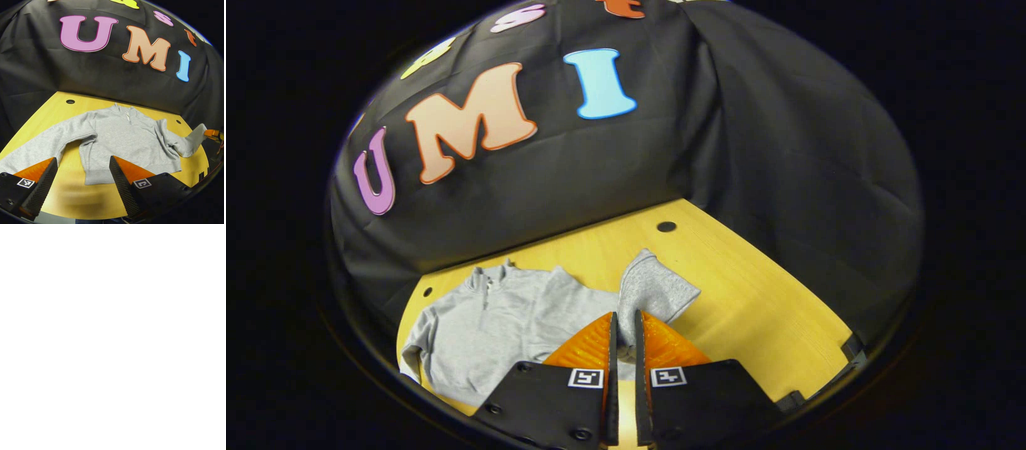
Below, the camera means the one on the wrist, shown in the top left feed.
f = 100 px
Which of the garment @ (123, 139) or the point at (18, 155) is the shorter distance from the camera? Answer: Going with the point at (18, 155).
For my depth test, please say which of the point at (102, 185) and the point at (108, 130) is the farther object. Answer: I'd go with the point at (108, 130).
What is the depth value of the point at (12, 152)? Give it in cm. A rough figure will do. Answer: Around 19 cm.
What's the distance to the point at (82, 168) from the camera position? Give it in cm. A rough figure will do. Answer: I'd estimate 25 cm.
